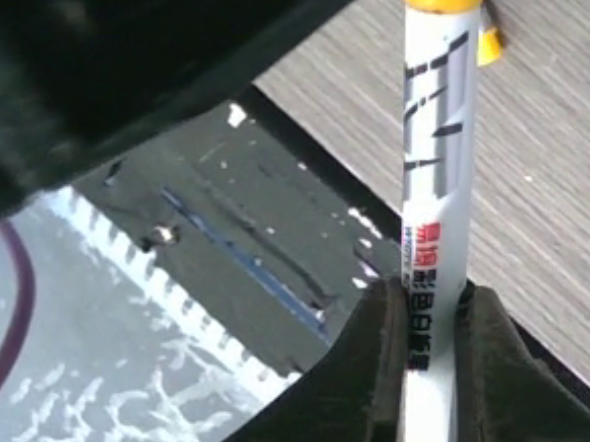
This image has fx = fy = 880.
Given point <195, 175> and point <493, 266>, return the one farther from the camera. Reply in plain English.
Point <195, 175>, by depth.
Can you tell how far point <495, 21> is from the camera, in millimeters? A rough figure will do. Reply in plain English.
Estimated at 226 mm.
What's the distance to point <183, 317> from the camera position, in millimeters? A rough figure will do. Reply in plain English.
391 mm from the camera.
depth of point <475, 374>
In millimeters, please. A rough figure will do. Reply in plain English.
The camera is 97 mm from point <475, 374>.
I'd like the distance from the camera to point <353, 234>. In millimeters, please. A rough figure will do. Reply in plain English.
It's 302 mm away.
Point <355, 367> is how far from the camera, in millimeters? A rough figure will do. Reply in plain English.
Maybe 101 mm.
